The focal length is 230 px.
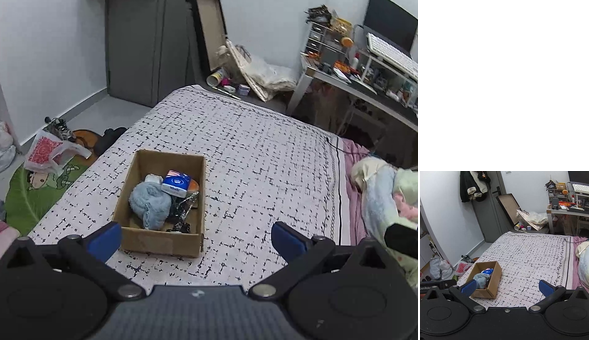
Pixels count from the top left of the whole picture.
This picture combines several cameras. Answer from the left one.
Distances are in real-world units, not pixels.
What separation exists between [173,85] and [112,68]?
56.4 centimetres

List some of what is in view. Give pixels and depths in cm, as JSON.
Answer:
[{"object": "grey floor", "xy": [106, 107], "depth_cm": 161.1}]

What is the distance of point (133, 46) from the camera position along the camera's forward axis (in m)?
1.422

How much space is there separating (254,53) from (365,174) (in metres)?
0.961

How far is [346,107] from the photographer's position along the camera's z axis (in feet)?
3.456

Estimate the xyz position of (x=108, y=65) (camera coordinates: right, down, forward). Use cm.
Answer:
(-80.2, -84.7, 158.9)

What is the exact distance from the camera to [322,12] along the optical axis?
2.803ft

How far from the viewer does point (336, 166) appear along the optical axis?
693 mm

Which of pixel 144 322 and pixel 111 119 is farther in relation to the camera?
pixel 111 119

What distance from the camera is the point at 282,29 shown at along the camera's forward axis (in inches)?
41.62

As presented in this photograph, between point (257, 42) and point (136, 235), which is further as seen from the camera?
point (257, 42)

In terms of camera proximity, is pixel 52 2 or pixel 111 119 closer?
pixel 52 2

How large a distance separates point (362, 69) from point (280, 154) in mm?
690

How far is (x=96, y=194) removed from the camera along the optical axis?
48.2 centimetres

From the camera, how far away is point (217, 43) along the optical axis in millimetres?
1086

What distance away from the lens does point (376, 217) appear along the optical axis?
46.6 centimetres

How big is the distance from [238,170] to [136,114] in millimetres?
1231

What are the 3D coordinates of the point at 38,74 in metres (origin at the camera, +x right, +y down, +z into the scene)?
(-1.018, -0.578, 1.013)
